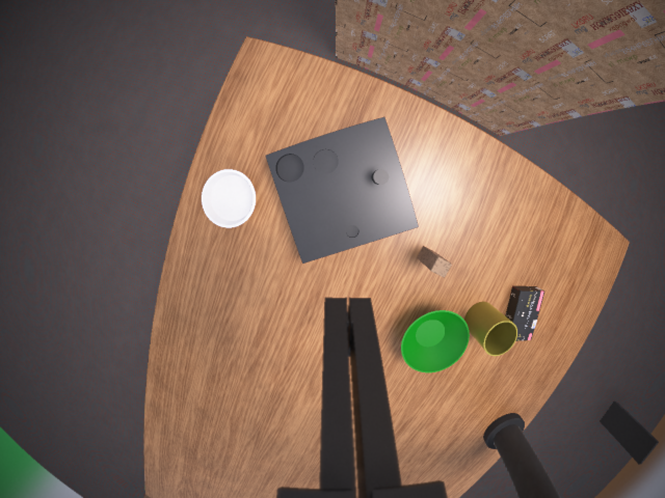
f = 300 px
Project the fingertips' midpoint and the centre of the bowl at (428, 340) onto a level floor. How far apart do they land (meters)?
0.197 meters

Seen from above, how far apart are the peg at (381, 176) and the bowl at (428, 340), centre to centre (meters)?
0.238 meters

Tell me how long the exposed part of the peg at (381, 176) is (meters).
0.020 meters

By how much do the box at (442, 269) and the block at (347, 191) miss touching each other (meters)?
0.031 meters

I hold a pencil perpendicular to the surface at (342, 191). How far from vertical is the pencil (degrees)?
0 degrees

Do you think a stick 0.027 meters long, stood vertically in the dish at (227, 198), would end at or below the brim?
no

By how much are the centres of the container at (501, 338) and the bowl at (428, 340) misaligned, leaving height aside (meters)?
0.085 meters

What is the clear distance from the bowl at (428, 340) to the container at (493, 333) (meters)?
0.007 meters

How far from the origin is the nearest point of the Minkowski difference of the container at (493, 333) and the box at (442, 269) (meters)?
0.101 meters

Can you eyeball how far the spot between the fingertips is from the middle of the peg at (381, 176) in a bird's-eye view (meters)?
0.089 meters

